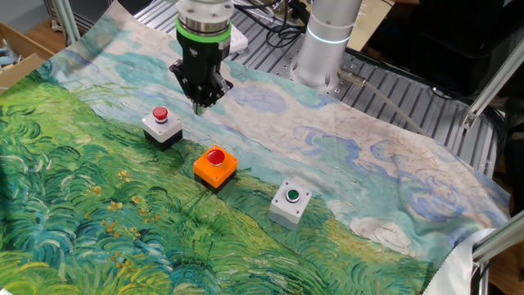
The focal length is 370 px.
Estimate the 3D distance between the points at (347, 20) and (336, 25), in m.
0.030
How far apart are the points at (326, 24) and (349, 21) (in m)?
0.060
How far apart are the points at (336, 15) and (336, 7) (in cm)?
2.0
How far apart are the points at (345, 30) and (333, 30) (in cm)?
3.5
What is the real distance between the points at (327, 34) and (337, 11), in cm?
7.1
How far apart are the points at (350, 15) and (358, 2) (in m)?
0.037
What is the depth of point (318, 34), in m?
1.013
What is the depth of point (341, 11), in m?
0.942
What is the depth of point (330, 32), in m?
0.994
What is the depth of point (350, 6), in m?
0.934
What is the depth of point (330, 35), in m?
1.002
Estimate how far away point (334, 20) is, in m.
0.966
